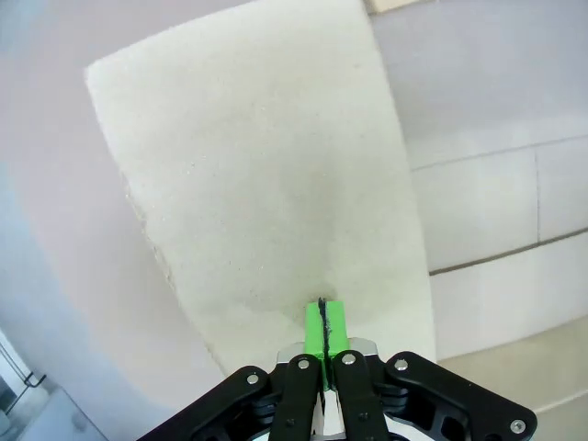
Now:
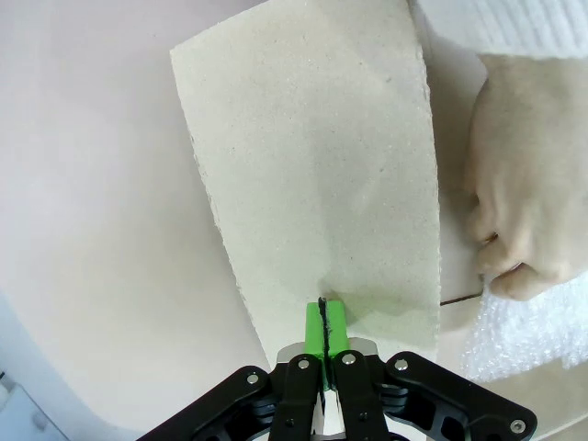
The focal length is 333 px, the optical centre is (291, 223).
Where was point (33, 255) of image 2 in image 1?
[88, 241]
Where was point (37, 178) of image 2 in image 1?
[93, 172]
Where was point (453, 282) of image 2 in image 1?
[458, 247]
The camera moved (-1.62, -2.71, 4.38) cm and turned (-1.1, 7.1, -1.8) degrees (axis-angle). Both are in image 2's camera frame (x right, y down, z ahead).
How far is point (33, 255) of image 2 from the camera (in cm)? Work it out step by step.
Match in image 1: (88, 241)
Lens distortion: too large to triangulate
Depth ≈ 27.6 cm
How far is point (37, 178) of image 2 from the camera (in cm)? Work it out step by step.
Match in image 1: (93, 172)
Lens distortion: too large to triangulate
Depth ≈ 23.7 cm
